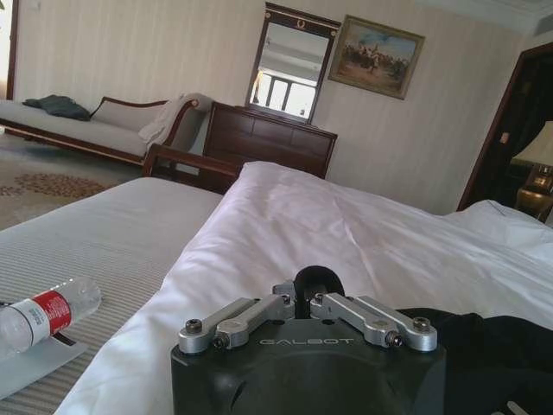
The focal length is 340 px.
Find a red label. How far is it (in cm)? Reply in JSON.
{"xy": [50, 302], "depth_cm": 47.5}
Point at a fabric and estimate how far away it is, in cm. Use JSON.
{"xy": [58, 105], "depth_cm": 301.2}
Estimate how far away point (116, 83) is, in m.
3.411
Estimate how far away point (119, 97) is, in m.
3.443
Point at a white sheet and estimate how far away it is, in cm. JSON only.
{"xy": [282, 220], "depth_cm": 80.7}
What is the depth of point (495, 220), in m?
1.437
